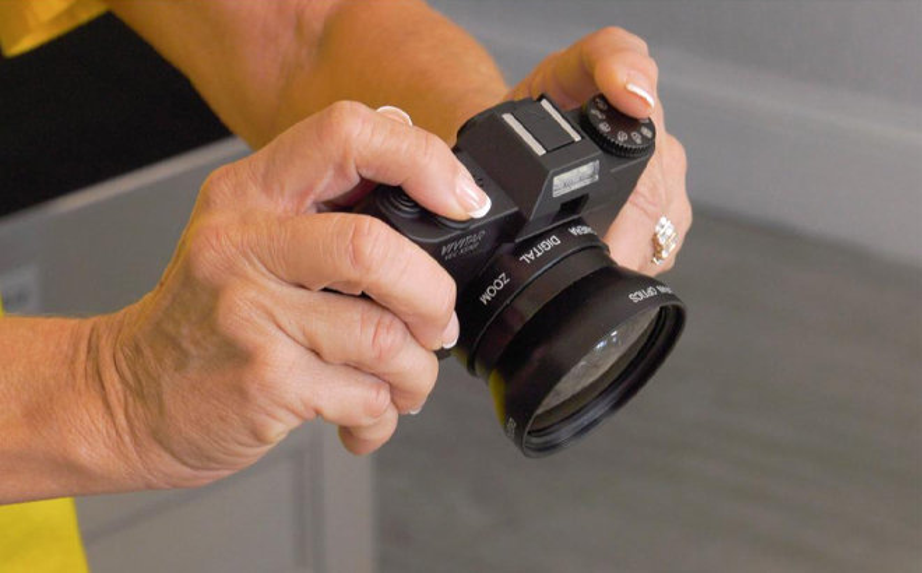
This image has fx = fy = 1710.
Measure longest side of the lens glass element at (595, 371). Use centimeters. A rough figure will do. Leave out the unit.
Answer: 6
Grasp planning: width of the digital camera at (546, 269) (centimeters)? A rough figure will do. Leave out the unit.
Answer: 11
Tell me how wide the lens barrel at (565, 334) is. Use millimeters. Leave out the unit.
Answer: 61
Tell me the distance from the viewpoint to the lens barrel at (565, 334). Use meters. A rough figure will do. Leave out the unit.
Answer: 0.53
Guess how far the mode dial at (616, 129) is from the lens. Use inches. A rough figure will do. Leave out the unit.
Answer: 22
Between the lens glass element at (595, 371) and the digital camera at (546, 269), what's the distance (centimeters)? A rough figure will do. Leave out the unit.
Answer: 5
